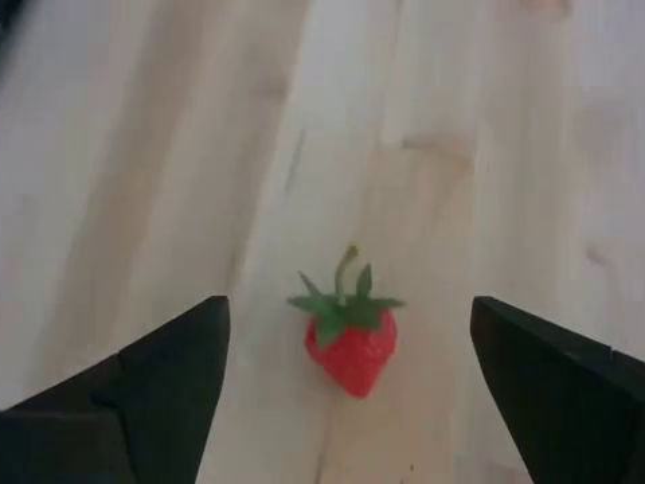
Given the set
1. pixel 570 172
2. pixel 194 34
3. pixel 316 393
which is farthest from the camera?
pixel 194 34

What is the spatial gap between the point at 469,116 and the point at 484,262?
72mm

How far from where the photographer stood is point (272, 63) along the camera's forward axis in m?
0.218

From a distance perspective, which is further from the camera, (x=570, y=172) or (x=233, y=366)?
(x=570, y=172)

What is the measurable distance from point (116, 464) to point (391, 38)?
222mm

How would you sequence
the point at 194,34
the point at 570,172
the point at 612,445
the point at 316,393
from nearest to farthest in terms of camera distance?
the point at 612,445 < the point at 316,393 < the point at 570,172 < the point at 194,34

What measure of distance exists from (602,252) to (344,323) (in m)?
0.120

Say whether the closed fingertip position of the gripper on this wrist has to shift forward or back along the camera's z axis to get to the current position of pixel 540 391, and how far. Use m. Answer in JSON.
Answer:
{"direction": "back", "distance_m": 0.029}

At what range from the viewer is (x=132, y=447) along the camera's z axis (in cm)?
6.0

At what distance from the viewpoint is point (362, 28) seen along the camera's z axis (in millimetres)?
224

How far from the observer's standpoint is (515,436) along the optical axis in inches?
3.56

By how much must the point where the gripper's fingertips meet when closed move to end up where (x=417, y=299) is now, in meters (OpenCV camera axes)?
(0.029, 0.006, 0.071)

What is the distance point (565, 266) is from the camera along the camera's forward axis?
184 mm

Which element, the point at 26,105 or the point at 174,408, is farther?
the point at 26,105

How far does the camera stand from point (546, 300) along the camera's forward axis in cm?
18.0

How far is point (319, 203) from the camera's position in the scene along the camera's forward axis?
0.637 ft

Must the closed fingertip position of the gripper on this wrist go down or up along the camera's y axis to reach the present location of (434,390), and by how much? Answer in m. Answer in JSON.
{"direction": "down", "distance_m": 0.040}

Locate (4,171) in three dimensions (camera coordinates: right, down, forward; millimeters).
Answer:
(-148, -33, 200)

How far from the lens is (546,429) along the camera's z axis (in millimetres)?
80

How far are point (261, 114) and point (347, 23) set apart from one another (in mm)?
70

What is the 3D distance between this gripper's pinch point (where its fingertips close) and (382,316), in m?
0.049

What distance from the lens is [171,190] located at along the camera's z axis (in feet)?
0.645

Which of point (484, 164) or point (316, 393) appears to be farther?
point (484, 164)

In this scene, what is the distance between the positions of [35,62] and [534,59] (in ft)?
0.829

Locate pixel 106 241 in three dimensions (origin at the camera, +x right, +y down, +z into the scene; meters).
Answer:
(-0.094, 0.000, 0.189)

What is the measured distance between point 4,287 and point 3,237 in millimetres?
23

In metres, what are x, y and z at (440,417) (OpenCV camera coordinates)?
(0.045, 0.067, 0.166)
